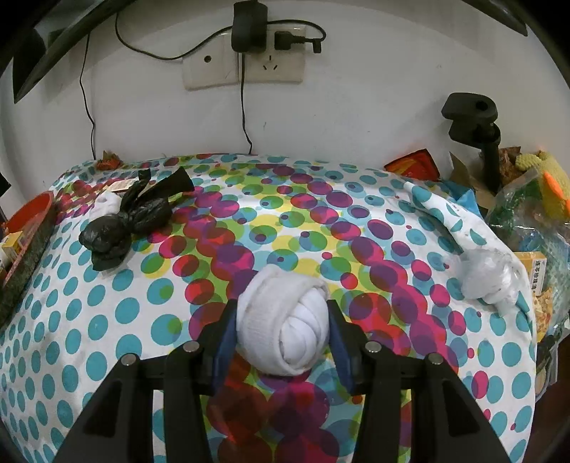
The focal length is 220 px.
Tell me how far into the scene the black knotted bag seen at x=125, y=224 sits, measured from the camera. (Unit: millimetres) 166
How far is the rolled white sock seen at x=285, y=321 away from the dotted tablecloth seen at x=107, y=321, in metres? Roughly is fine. 0.15
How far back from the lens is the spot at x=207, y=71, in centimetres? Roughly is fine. 22
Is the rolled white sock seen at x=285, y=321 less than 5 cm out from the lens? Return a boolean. false
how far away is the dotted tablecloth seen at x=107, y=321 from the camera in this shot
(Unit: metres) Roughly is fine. 0.13
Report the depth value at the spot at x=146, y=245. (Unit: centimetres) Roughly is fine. 19
